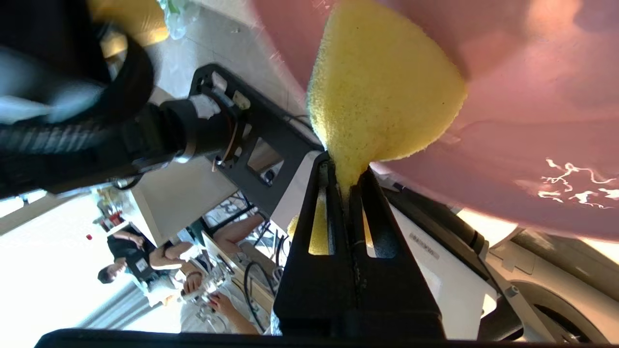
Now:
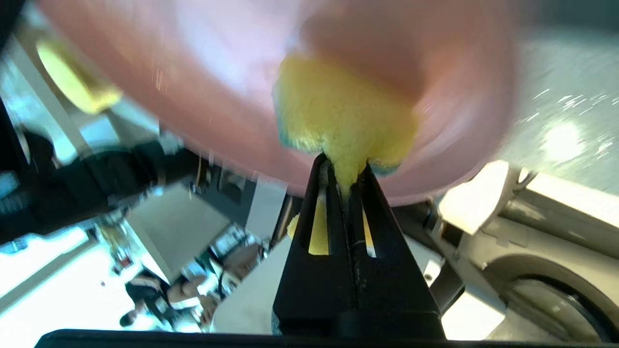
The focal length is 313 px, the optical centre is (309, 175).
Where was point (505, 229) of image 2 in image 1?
[511, 253]
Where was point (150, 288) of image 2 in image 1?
[131, 242]
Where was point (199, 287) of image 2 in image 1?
[183, 253]
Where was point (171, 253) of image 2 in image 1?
[164, 217]
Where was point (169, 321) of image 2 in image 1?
[146, 283]
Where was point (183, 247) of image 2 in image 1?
[177, 214]
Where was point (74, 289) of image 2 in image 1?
[55, 235]
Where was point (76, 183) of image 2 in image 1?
[98, 136]
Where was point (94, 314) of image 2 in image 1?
[72, 262]
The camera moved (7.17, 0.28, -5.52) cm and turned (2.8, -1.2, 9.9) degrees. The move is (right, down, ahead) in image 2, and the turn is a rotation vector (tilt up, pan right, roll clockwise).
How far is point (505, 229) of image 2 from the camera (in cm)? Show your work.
Same point in image 1: (511, 253)
Lens distortion: small
With the camera's turn undone = (511, 253) rotated by (-2.8, 1.2, -9.9) degrees = (535, 233)
Shift in x = 535 - 505 = 30 px
Pixels from centre = 535 - 309 = 226 px
Depth = (focal length × move right - pixels from centre × move ahead) / shift = (313 × 7.17 - 226 × (-5.52)) / 30 = (2244.21 - (-1247.52)) / 30 = 3491.73 / 30 = 116.4 cm
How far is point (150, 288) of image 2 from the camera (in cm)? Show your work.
Same point in image 1: (131, 242)
Lens distortion: small
With the camera's turn undone = (131, 242) rotated by (-2.8, 1.2, -9.9) degrees = (153, 287)
Shift in x = 153 - 150 = 3 px, too small to triangulate
Depth by eye ≈ 315.5 cm
